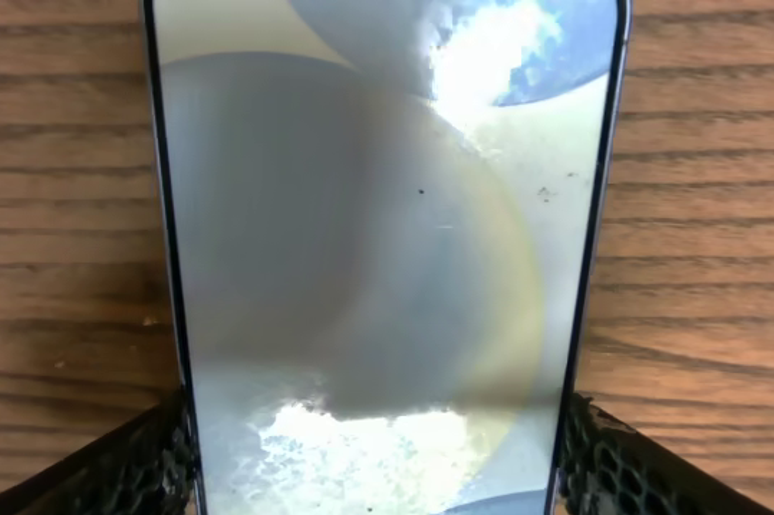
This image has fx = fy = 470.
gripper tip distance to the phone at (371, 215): 43 mm
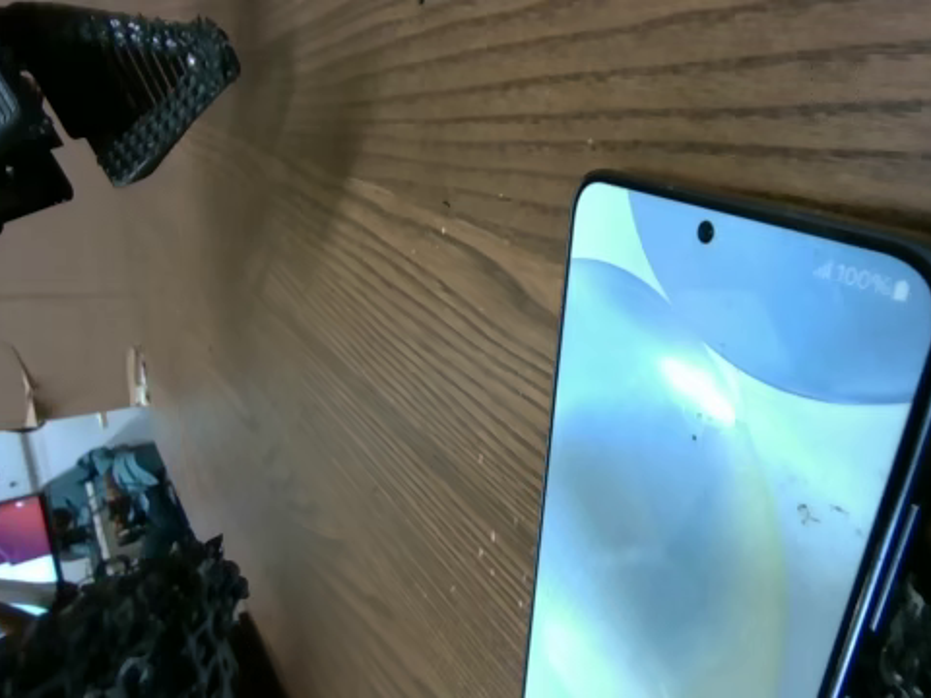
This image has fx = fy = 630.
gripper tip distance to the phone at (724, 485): 31 mm
